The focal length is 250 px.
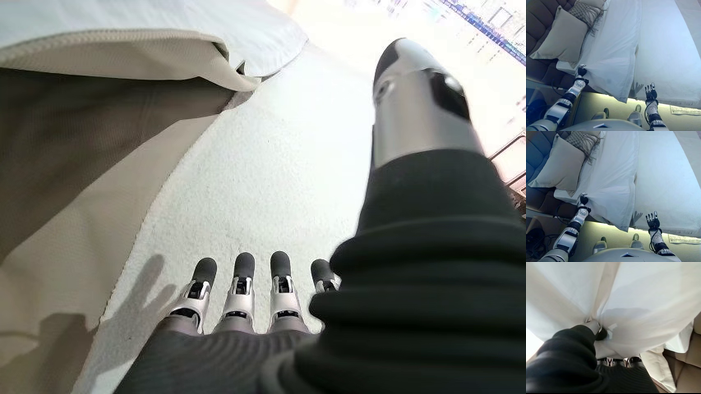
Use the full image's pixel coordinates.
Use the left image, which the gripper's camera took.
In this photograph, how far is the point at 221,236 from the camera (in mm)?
252

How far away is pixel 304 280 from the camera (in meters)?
0.256
